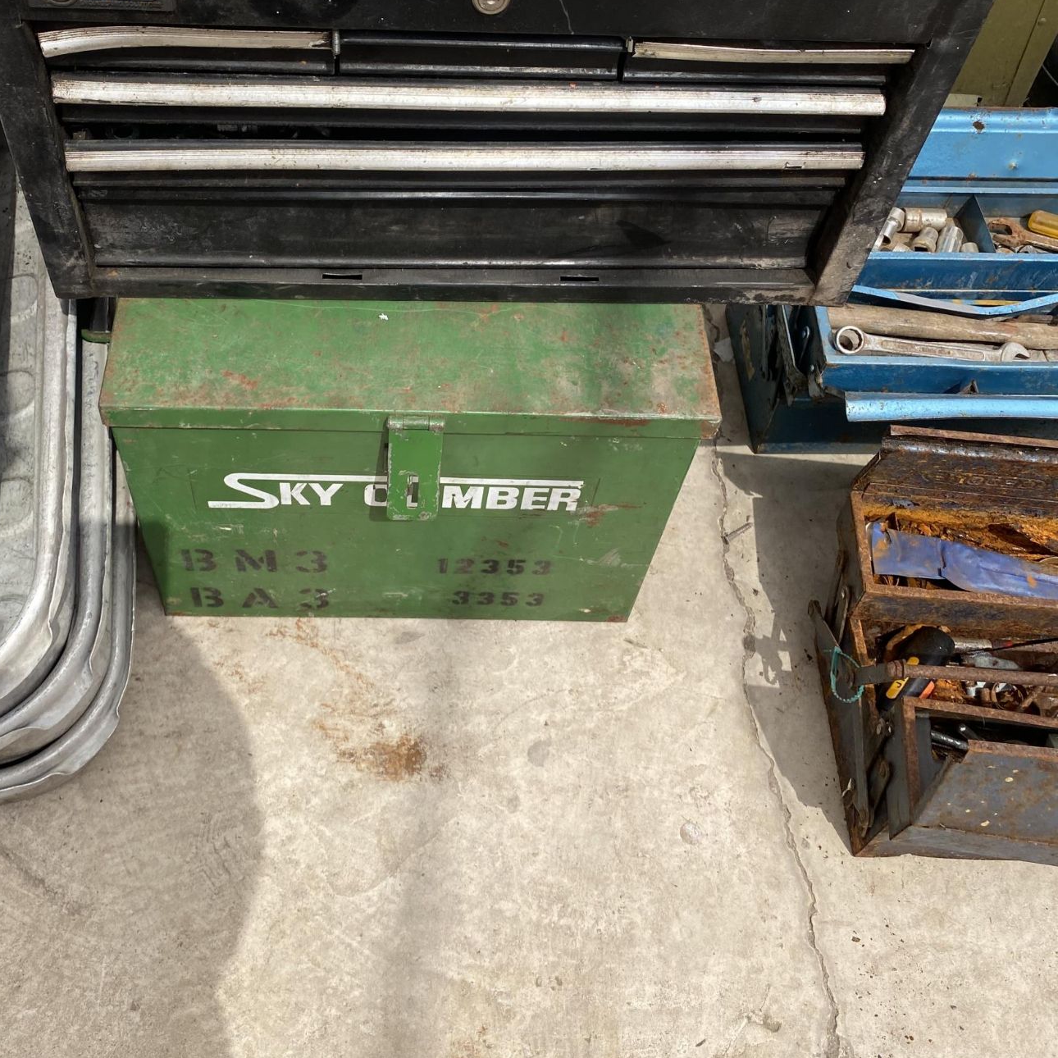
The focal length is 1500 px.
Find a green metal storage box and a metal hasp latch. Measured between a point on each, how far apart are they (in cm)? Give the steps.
Green metal storage box: at (405, 450), depth ≈ 103.9 cm
Metal hasp latch: at (412, 467), depth ≈ 105.4 cm
Offset in the image plane ≈ 1.3 cm
Depth offset = 105.4 - 103.9 = 1.5 cm
Total distance = sqrt(offset in the image plane^2 + depth offset^2) = sqrt(1.3^2 + 1.5^2) = 2.0 cm
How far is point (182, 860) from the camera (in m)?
1.12
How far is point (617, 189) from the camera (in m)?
0.98
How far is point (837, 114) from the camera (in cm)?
92.7
